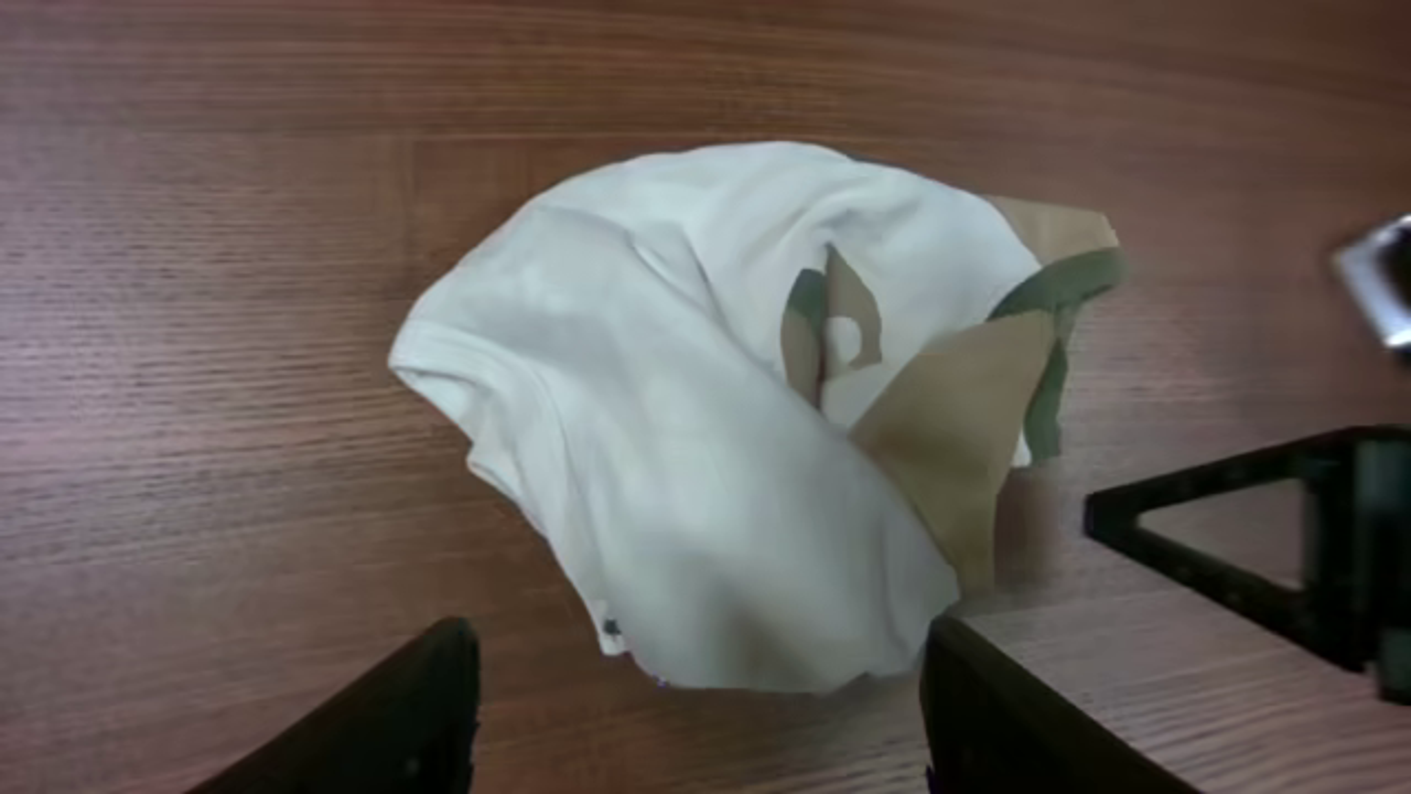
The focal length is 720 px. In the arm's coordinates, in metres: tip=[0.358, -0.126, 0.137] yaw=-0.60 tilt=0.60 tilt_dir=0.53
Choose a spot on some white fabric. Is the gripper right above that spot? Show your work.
White fabric: at (585, 345)
Where the gripper would land: (594, 547)
Gap right in the picture ≈ -0.003 m
Gap up in the picture ≈ 0.058 m
Picture right, in the arm's axes = (cos(yaw), sin(yaw)) = (cos(-0.60), sin(-0.60)) = (0.825, -0.565)
Picture up, in the arm's axes = (-sin(yaw), cos(yaw)) = (0.565, 0.825)
Move = gap right × picture right + gap up × picture up = -0.003 × (0.825, -0.565) + 0.058 × (0.565, 0.825) = (0.030, 0.050) m
New position = tip + move = (0.358, -0.126) + (0.030, 0.050) = (0.388, -0.076) m
Length of the move = √(0.030² + 0.050²) = 0.058 m
Lined up (within 0.02 m)? 0.058 ≥ 0.02, so no
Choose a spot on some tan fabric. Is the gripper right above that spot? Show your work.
Tan fabric: at (938, 428)
Where the gripper would land: (594, 547)
Gap right in the picture ≈ 0.124 m
Gap up in the picture ≈ 0.036 m
Picture right, in the arm's axes = (cos(yaw), sin(yaw)) = (cos(-0.60), sin(-0.60)) = (0.825, -0.565)
Picture up, in the arm's axes = (-sin(yaw), cos(yaw)) = (0.565, 0.825)
Move = gap right × picture right + gap up × picture up = 0.124 × (0.825, -0.565) + 0.036 × (0.565, 0.825) = (0.123, -0.040) m
New position = tip + move = (0.358, -0.126) + (0.123, -0.040) = (0.481, -0.166) m
Length of the move = √(0.123² + (-0.040)²) = 0.129 m
Lined up (within 0.02 m)? 0.129 ≥ 0.02, so no
